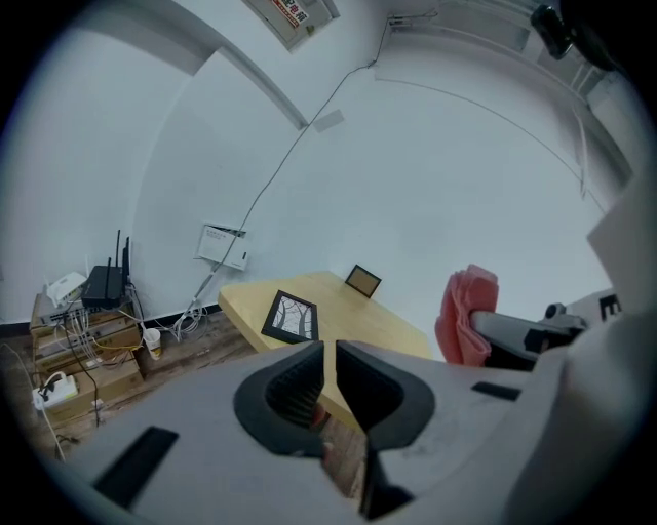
<question>What's the range from the camera to the folded pink cloth near (464, 313)? Answer in a sentence.</question>
<answer>The estimated depth of the folded pink cloth near (464, 313) from the camera is 11.2 centimetres.</answer>
<question>What's the range from the camera to the spot at (369, 160)? Answer in a sentence.</question>
<answer>The estimated depth of the spot at (369, 160) from the camera is 74.5 centimetres.</answer>
<question>What's the range from the camera to the spot at (229, 282)? Answer in a sentence.</question>
<answer>The estimated depth of the spot at (229, 282) from the camera is 95.9 centimetres.</answer>
<question>What's the range from the camera to the spot at (383, 358)? Answer in a sentence.</question>
<answer>The estimated depth of the spot at (383, 358) from the camera is 7.5 centimetres.</answer>
<question>What's the range from the camera to the spot at (450, 238)? Answer in a sentence.</question>
<answer>The estimated depth of the spot at (450, 238) from the camera is 60.5 centimetres.</answer>
<question>What's the range from the camera to the spot at (392, 237)? Answer in a sentence.</question>
<answer>The estimated depth of the spot at (392, 237) from the camera is 71.2 centimetres.</answer>
<question>Of the two, the spot at (377, 333) and the spot at (301, 242), which is closest to the camera? Answer in a sentence.</question>
<answer>Checking the spot at (377, 333) against the spot at (301, 242), the one with less depth is the spot at (377, 333).</answer>
